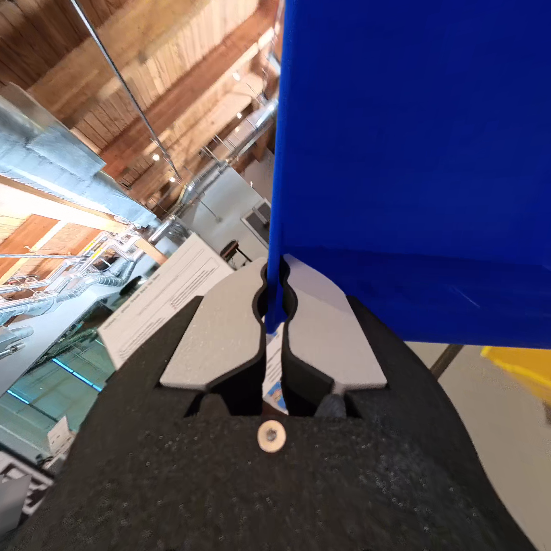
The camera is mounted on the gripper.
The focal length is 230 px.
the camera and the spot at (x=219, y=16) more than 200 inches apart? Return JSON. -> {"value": false}
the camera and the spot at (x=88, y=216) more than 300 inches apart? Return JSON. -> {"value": false}
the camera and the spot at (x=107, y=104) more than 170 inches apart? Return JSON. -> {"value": false}
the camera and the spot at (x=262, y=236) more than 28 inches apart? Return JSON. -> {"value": true}
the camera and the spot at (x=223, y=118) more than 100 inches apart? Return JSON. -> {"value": true}
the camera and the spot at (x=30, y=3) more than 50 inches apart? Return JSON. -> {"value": true}
